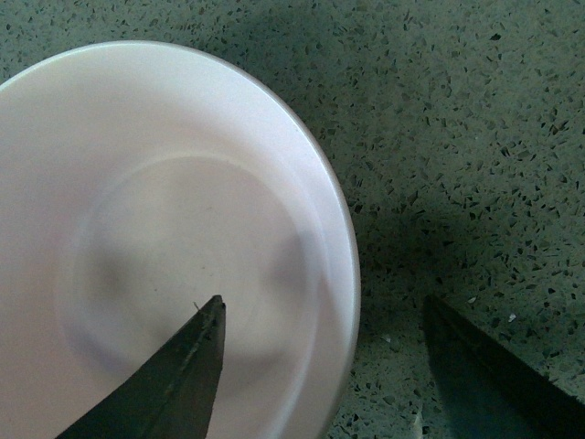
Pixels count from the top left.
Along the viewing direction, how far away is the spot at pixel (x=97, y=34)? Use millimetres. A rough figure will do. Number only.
139

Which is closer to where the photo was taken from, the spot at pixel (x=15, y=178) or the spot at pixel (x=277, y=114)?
spot at pixel (x=277, y=114)

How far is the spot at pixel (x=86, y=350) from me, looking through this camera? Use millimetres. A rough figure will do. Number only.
121

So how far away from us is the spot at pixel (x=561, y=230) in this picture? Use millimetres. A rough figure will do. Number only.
103

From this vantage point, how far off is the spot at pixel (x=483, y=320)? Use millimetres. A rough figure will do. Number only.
103

